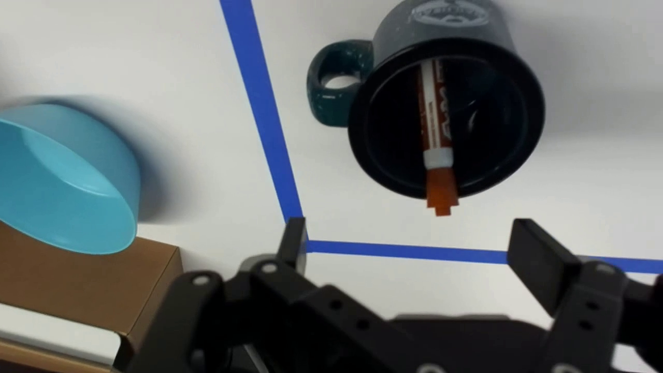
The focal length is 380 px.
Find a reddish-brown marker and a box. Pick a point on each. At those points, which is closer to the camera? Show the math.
Reddish-brown marker: pixel (436, 119), depth ≈ 22.4 cm
Box: pixel (99, 280), depth ≈ 44.9 cm
Compare the depths: 22.4 < 44.9
Closer to the camera: reddish-brown marker
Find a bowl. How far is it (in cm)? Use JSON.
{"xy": [78, 171], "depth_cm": 42.2}
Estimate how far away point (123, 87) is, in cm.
33.4
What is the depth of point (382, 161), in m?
0.233
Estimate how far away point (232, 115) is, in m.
0.337
